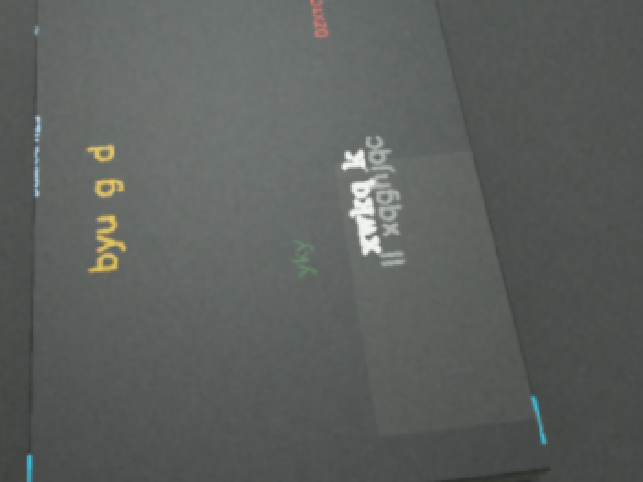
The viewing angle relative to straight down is 21°.
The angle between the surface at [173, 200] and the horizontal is 0°.
